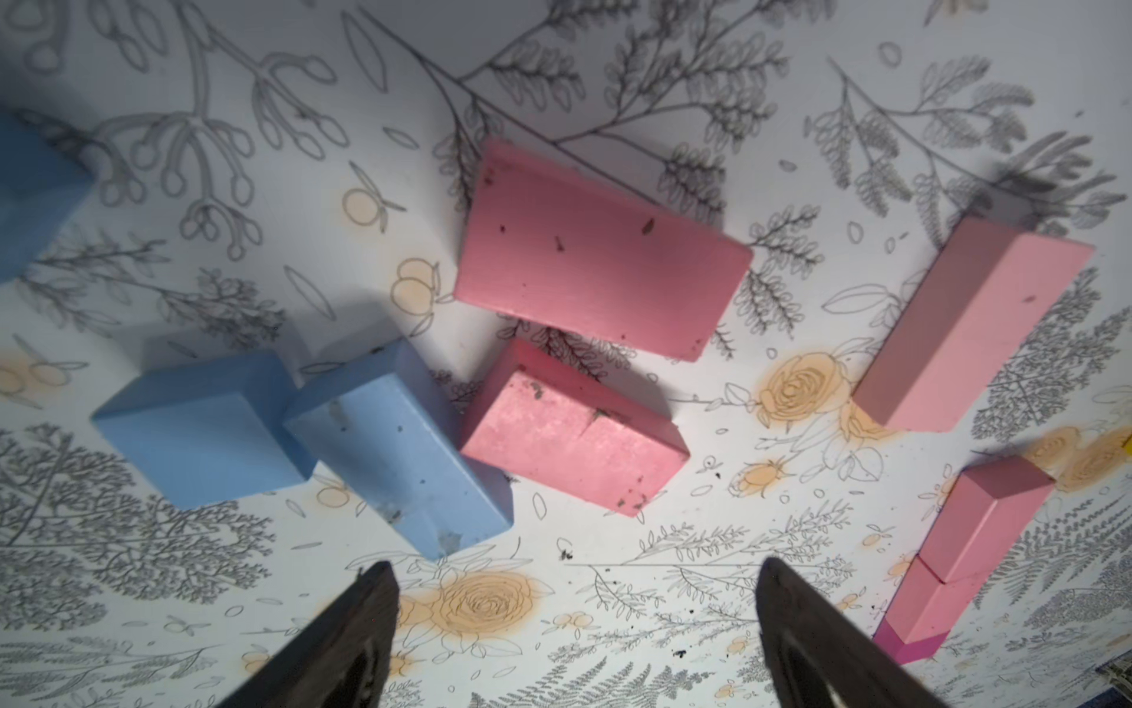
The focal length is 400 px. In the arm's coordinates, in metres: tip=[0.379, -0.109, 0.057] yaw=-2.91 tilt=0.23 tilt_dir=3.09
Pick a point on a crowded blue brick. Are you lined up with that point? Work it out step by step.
Crowded blue brick: pixel (397, 448)
Going straight down, the gripper lands at: (553, 492)
Error right in the picture ≈ -0.039 m
Error up in the picture ≈ 0.023 m
Picture right, in the arm's axes = (cos(yaw), sin(yaw)) = (cos(-2.91), sin(-2.91)) = (-0.973, -0.230)
Picture up, in the arm's axes = (-sin(yaw), cos(yaw)) = (0.230, -0.973)
Move = error right · picture right + error up · picture up = -0.039 · (-0.973, -0.230) + 0.023 · (0.230, -0.973) = (0.043, -0.013) m
New position = tip + move = (0.379, -0.109) + (0.043, -0.013) = (0.422, -0.122) m
Length of the move = √(0.043² + (-0.013)²) = 0.045 m
Lined up (within 0.02 m)? 0.045 ≥ 0.02, so no
